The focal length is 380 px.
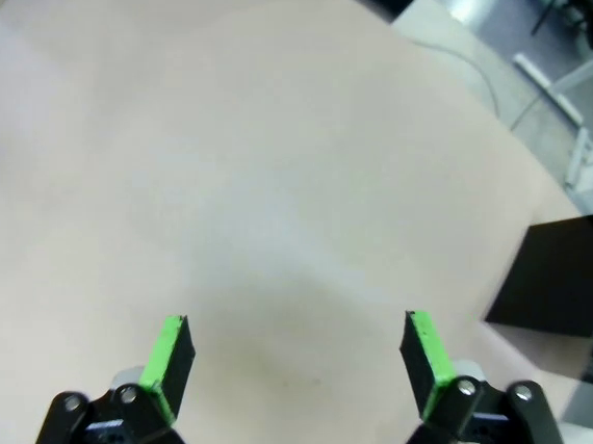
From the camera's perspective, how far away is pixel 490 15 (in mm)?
1462

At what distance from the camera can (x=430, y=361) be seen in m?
0.102

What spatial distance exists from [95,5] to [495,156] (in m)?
0.420

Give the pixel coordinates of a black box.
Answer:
(563, 277)

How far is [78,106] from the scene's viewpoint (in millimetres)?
276

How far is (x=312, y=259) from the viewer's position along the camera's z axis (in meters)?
0.298

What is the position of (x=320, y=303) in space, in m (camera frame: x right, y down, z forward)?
(0.020, 0.064, 0.296)

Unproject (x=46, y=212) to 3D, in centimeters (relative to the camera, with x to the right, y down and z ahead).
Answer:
(-20.5, -0.8, 26.4)

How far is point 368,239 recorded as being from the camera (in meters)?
0.307

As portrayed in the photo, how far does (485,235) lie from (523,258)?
0.154ft

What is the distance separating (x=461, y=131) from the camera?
1.093 ft

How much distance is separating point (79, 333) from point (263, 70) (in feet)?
0.877

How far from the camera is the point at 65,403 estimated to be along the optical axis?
78 millimetres

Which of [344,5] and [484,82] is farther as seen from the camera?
[484,82]

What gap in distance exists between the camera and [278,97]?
1.002 ft

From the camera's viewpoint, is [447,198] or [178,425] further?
[447,198]

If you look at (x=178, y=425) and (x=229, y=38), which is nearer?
(x=178, y=425)

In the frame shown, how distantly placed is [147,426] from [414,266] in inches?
10.70
